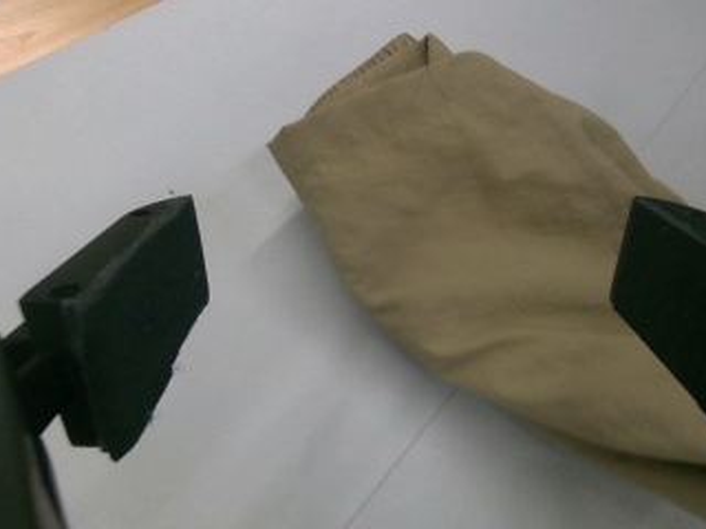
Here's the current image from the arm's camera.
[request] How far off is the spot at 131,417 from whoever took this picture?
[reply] 7.6 cm
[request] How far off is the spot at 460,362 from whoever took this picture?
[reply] 18.0 cm
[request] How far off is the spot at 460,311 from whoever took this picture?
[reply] 18.3 cm
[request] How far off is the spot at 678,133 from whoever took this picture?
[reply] 29.6 cm
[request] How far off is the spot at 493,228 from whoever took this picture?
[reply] 20.7 cm
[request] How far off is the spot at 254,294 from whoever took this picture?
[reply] 22.4 cm
